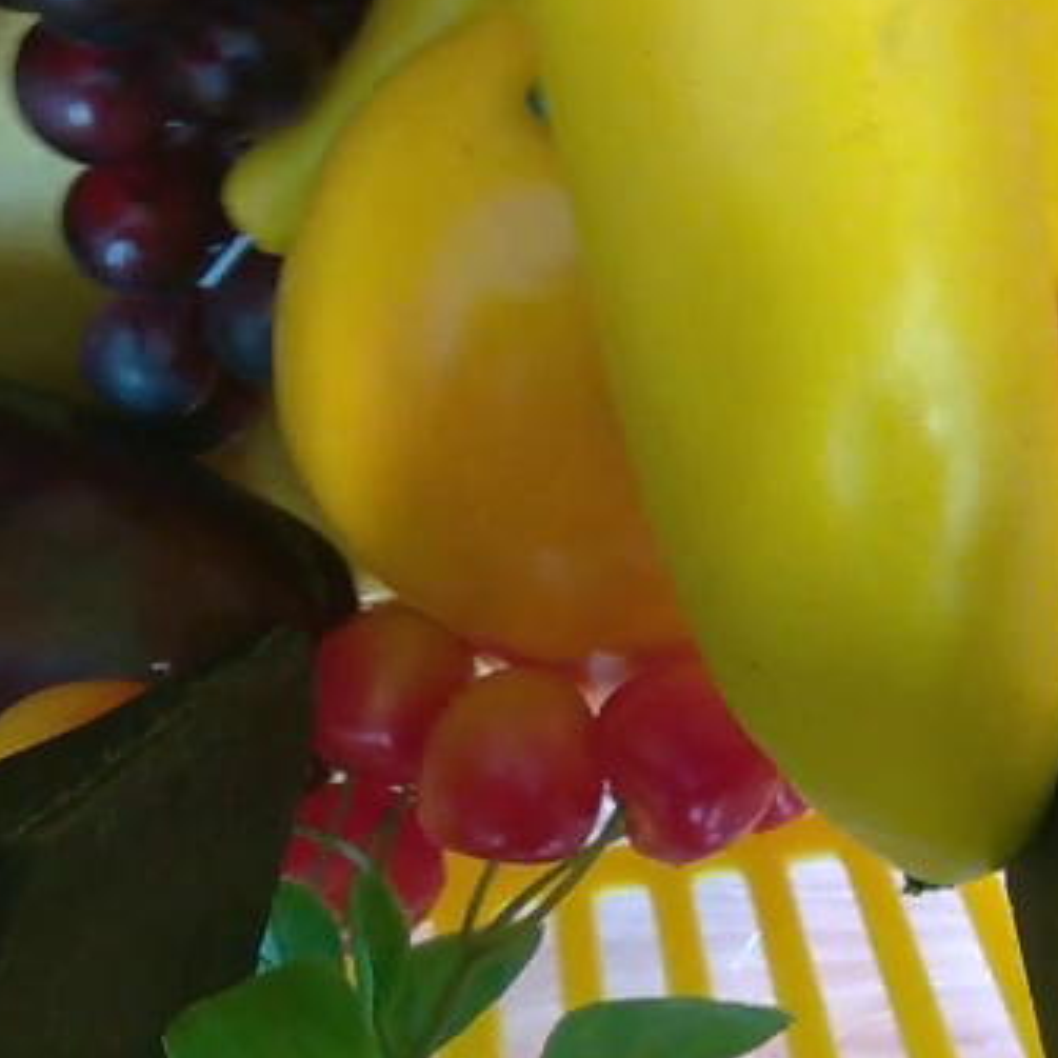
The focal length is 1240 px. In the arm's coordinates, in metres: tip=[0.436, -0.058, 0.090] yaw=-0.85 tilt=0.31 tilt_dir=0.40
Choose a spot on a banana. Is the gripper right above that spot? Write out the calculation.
Banana: at (816, 285)
Going straight down, the gripper lands at: (638, 669)
Offset right in the image ~ 0.008 m
Offset up in the image ~ 0.065 m
Image right, in the arm's axes = (cos(yaw), sin(yaw)) = (cos(-0.85), sin(-0.85)) = (0.660, -0.751)
Image up, in the arm's axes = (-sin(yaw), cos(yaw)) = (0.751, 0.660)
Move = offset right * image right + offset up * image up = 0.008 * (0.660, -0.751) + 0.065 * (0.751, 0.660) = (0.054, 0.037) m
Target = tip + move = (0.436, -0.058) + (0.054, 0.037) = (0.490, -0.021) m
Length of the move = sqrt(0.054**2 + 0.037**2) = 0.065 m
Lined up (within 0.02 m)? 0.065 >= 0.02, so no
